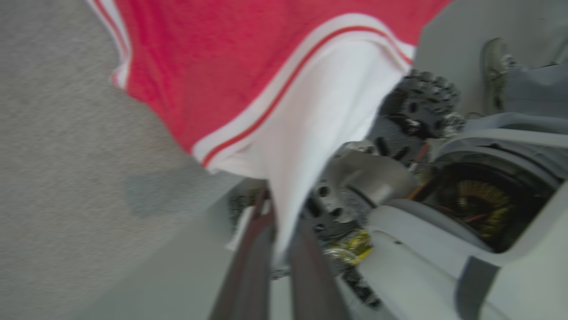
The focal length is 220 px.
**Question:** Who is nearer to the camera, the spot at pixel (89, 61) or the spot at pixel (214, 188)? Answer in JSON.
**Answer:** {"answer": "spot at pixel (89, 61)"}

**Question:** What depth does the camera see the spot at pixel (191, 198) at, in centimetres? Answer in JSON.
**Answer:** {"answer_cm": 19.5}

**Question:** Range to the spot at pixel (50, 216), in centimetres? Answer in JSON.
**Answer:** {"answer_cm": 15.6}

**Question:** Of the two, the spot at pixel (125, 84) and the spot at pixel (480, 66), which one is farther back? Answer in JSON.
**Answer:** {"answer": "spot at pixel (480, 66)"}

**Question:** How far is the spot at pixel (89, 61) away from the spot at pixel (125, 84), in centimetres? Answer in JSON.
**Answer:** {"answer_cm": 2.6}

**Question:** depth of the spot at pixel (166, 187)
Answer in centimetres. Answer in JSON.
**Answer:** {"answer_cm": 18.5}

